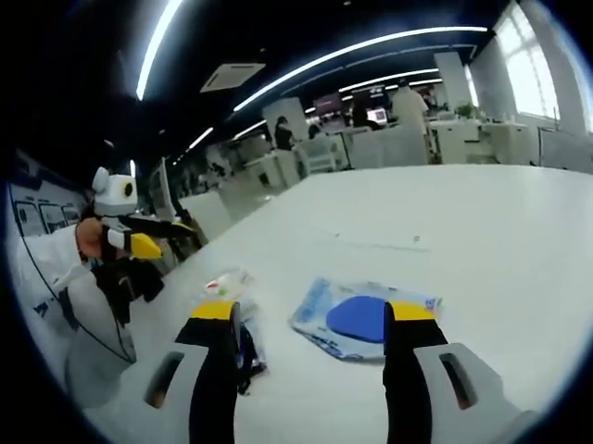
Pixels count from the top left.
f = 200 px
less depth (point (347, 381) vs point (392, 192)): point (347, 381)
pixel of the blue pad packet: (366, 317)
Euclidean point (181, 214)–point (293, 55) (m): 3.740
